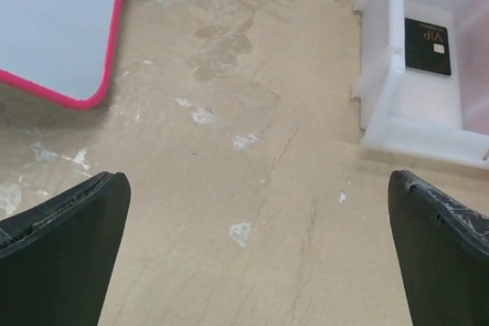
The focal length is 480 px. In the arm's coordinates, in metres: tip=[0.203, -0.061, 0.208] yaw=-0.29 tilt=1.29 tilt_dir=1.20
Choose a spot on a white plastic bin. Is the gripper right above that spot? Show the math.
White plastic bin: at (467, 112)
Going straight down, the gripper lands at: (189, 262)
Offset right in the image ≈ 0.229 m
Offset up in the image ≈ 0.131 m
Image right, in the arm's axes = (cos(yaw), sin(yaw)) = (cos(-0.29), sin(-0.29)) = (0.958, -0.286)
Image up, in the arm's axes = (-sin(yaw), cos(yaw)) = (0.286, 0.958)
Move = offset right × image right + offset up × image up = 0.229 × (0.958, -0.286) + 0.131 × (0.286, 0.958) = (0.257, 0.060) m
Goal = tip + move = (0.203, -0.061) + (0.257, 0.060) = (0.460, -0.001) m
Length of the move = √(0.257² + 0.060²) = 0.264 m
Lined up (within 0.02 m)? 0.264 ≥ 0.02, so no
